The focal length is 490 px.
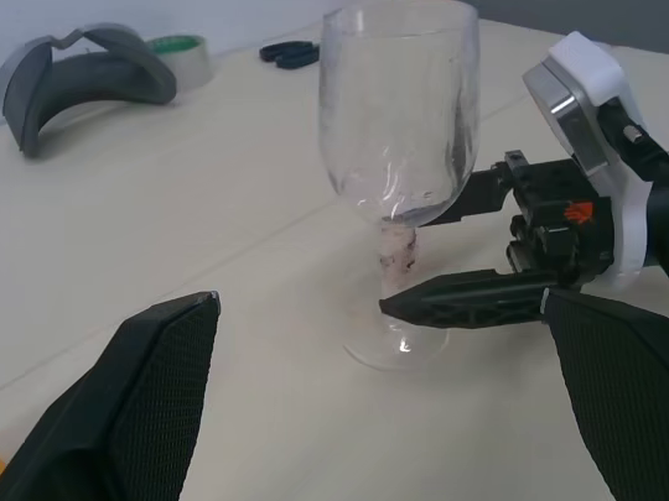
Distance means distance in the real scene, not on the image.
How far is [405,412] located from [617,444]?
0.176 meters

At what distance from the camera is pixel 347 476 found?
0.219 meters

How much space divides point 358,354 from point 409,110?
0.475 feet

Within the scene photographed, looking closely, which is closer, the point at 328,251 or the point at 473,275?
the point at 473,275

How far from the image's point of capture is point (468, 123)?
0.619 ft

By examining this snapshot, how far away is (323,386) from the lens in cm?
25.9

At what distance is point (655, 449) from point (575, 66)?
152mm

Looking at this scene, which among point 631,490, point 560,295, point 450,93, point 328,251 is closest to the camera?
point 631,490

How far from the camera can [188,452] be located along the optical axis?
3.20 inches

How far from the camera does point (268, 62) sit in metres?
0.682

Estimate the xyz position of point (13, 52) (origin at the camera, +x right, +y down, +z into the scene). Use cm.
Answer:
(-36.1, -22.3, 55.8)

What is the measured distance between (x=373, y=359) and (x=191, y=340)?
195mm

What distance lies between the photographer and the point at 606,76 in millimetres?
170

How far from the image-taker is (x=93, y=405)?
61 millimetres

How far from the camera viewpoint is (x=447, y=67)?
0.171 m

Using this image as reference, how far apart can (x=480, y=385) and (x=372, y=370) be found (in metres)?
0.057

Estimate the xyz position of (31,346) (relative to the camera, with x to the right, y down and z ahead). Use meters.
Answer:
(-0.184, 0.059, 0.296)

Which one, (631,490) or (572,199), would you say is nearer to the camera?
(631,490)

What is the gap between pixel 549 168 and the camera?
23.6cm

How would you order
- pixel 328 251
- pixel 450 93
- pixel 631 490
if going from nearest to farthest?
pixel 631 490 < pixel 450 93 < pixel 328 251

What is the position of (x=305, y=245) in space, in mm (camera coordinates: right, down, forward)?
(-20, -4, 354)

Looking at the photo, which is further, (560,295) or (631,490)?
(560,295)

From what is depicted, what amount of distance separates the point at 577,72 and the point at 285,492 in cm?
20.9
